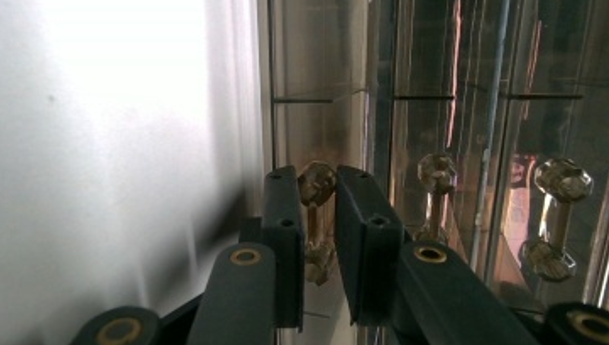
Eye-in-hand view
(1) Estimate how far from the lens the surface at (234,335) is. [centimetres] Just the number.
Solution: 4.9
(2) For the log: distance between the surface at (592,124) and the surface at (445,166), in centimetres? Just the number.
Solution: 4.5
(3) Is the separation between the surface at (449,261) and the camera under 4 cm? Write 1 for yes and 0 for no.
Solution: 0
